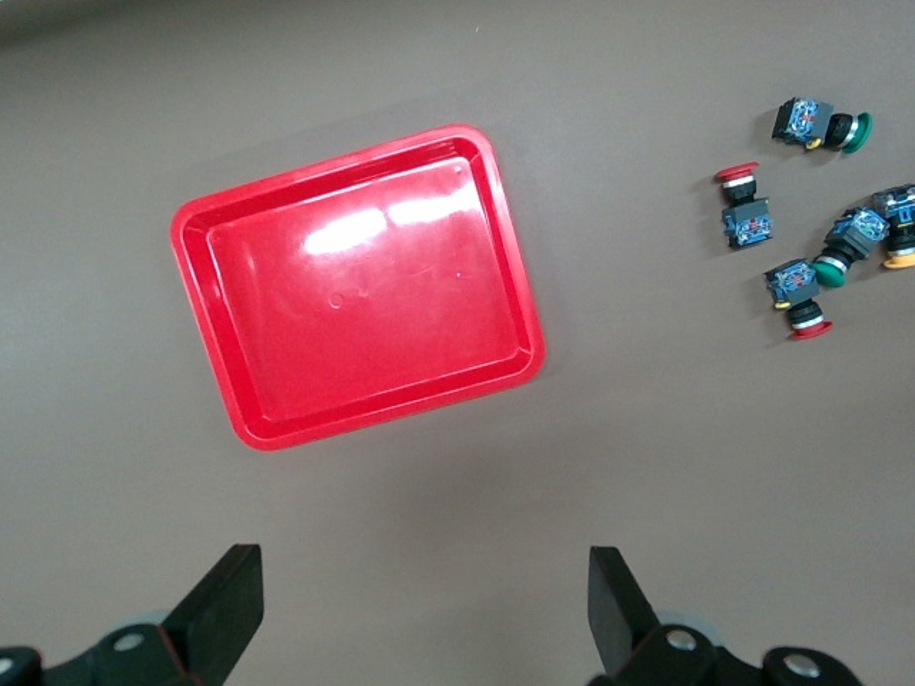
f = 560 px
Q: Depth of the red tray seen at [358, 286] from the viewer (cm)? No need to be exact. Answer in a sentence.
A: The z-distance from the camera to the red tray seen at [358, 286] is 58 cm.
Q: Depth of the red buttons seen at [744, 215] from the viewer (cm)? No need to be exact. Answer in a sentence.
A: The z-distance from the camera to the red buttons seen at [744, 215] is 54 cm.
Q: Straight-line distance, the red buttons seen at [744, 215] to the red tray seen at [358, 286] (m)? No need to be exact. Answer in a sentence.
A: From the red buttons seen at [744, 215] to the red tray seen at [358, 286] it is 0.39 m.
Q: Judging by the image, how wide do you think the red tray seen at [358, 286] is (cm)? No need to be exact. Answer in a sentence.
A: Measured across, the red tray seen at [358, 286] comes to 33 cm.
